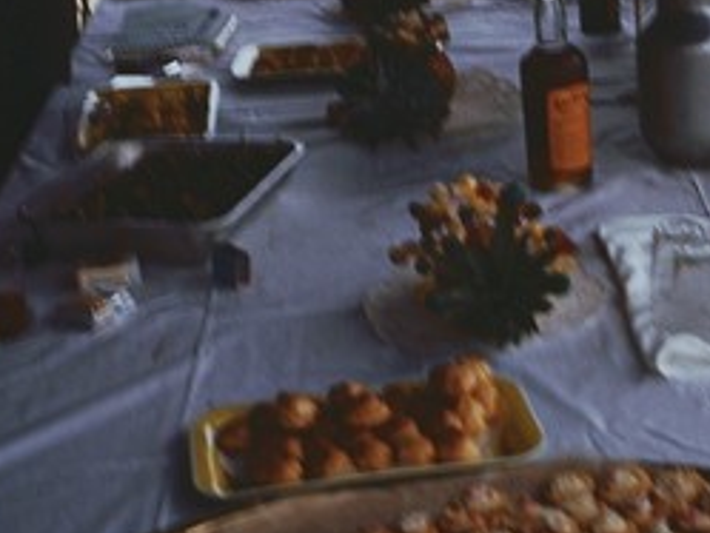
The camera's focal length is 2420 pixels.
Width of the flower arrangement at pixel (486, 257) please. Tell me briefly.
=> Somewhere near 0.18 meters.
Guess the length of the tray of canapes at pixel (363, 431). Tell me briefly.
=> That's around 0.34 meters.
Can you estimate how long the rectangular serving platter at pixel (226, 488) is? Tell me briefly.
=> I'd put the rectangular serving platter at pixel (226, 488) at 0.35 meters.
